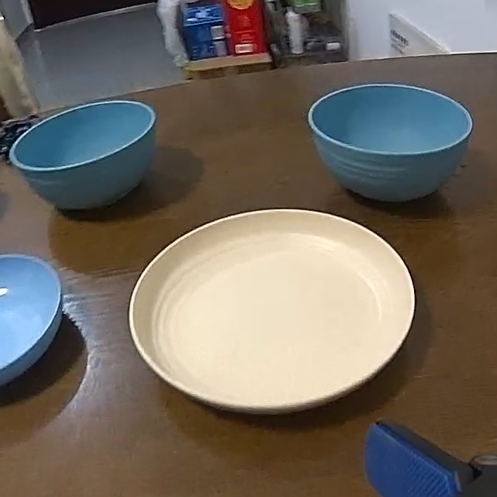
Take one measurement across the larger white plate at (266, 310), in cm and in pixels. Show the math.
Physical size ≈ 19.8 cm
Edge pixels: (129, 311), (413, 311)
Apparent size = 413 − 129 = 284 px
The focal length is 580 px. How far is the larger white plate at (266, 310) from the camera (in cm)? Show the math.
Depth = focal length × physical size / apparent size = 580 × 19.8 / 284 = 40.4 cm
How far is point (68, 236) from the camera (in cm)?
55.5
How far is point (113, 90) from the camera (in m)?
3.02
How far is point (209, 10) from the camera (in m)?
2.11
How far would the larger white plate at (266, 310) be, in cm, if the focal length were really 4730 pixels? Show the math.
Depth = focal length × physical size / apparent size = 4730 × 19.8 / 284 = 329.8 cm
